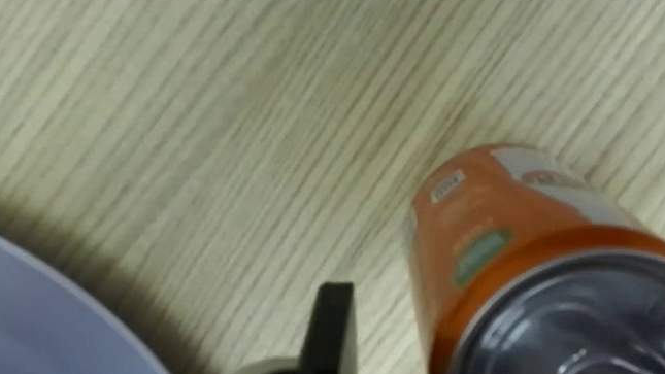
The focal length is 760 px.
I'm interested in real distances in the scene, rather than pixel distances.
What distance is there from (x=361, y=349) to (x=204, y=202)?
66 millimetres

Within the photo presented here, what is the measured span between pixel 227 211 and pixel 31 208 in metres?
0.056

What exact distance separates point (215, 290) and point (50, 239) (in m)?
0.050

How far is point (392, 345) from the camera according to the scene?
23.6cm

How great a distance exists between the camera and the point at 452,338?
0.414 ft

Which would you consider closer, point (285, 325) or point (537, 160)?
point (537, 160)

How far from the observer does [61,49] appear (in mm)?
220

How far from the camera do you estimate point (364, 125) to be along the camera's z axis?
22.0cm

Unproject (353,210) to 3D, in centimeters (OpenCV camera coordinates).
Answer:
(0.6, 0.7, 22.6)

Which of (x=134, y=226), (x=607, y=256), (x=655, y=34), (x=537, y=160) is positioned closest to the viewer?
(x=607, y=256)

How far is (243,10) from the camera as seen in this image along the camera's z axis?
0.707ft

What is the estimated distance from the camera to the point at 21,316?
0.768 feet

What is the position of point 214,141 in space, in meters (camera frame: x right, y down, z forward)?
(-0.033, -0.013, 0.224)

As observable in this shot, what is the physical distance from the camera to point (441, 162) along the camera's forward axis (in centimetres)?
22.1

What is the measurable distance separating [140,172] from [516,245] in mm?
130

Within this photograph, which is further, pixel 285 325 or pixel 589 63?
pixel 285 325

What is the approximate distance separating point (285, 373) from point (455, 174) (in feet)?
0.307

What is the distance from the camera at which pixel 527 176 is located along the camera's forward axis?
0.169m

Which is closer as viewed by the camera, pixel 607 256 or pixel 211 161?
pixel 607 256

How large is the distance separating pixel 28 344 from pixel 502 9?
171 millimetres

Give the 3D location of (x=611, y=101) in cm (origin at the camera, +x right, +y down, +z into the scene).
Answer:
(8.1, -2.5, 21.5)

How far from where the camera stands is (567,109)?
21.6 cm

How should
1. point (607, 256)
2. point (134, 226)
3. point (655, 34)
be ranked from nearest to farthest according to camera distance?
point (607, 256)
point (655, 34)
point (134, 226)
